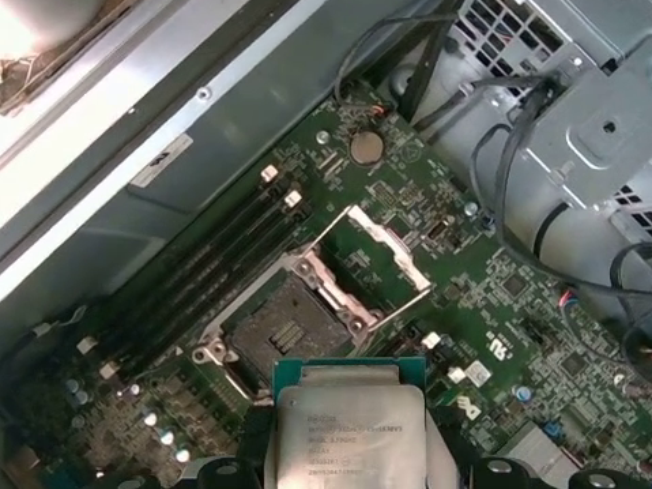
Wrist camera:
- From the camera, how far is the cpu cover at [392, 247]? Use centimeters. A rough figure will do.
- 33 cm
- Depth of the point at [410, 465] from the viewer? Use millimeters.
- 157 mm
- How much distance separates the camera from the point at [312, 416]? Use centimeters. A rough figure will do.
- 16 cm
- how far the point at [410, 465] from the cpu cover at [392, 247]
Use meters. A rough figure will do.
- 0.18 m
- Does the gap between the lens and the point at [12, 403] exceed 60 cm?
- Nope
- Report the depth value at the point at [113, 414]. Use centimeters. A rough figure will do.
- 33 cm
